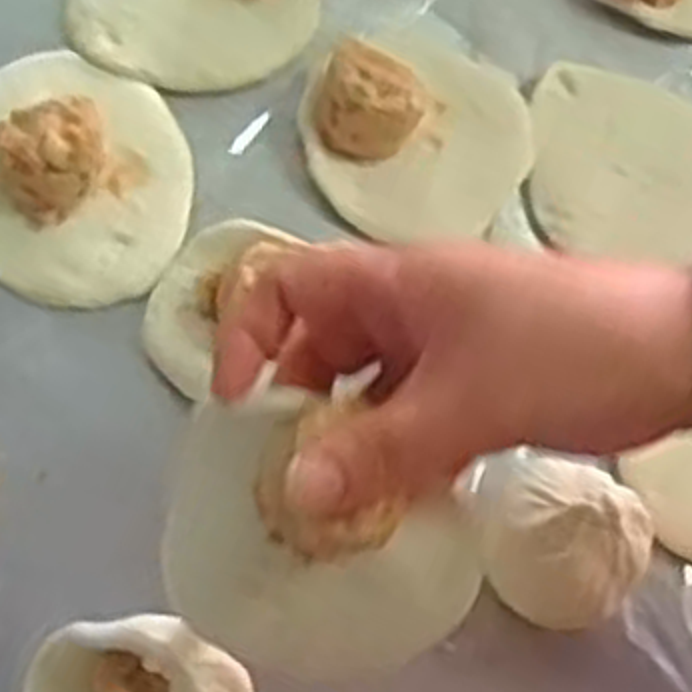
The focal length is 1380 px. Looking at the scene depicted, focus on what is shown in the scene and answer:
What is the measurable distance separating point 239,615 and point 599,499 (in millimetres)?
125

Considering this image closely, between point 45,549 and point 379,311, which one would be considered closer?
point 379,311

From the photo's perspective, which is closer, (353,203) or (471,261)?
(471,261)

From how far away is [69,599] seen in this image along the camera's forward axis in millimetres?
470

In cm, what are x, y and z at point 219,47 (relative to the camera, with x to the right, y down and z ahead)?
(-5.1, -12.0, 54.8)

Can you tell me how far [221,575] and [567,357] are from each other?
12.5 cm

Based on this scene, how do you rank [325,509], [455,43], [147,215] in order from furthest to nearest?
[455,43], [147,215], [325,509]

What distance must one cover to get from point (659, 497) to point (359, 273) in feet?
0.57

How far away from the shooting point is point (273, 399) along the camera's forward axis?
0.39m

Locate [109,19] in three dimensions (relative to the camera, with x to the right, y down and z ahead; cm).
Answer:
(-9.5, -13.2, 54.8)

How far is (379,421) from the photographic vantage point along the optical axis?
362 mm

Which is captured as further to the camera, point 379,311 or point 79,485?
point 79,485

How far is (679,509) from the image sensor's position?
0.49 metres

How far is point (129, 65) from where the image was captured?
0.54 metres

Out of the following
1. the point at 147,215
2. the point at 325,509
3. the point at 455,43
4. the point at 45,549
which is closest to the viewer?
the point at 325,509

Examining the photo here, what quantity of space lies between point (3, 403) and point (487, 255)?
201 millimetres

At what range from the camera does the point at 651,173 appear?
1.811 feet

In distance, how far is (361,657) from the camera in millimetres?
402

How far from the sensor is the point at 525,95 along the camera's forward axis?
1.858 feet

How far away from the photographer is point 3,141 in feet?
1.63

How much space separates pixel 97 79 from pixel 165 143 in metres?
0.04

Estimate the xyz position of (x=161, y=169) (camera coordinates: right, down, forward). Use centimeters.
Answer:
(-7.1, -6.8, 52.7)

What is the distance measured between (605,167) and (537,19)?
79mm
